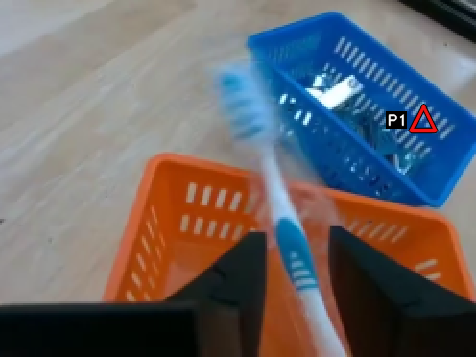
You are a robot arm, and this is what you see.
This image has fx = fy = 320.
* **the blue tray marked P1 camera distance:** 25.5 cm.
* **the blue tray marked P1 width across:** 15.4 cm.
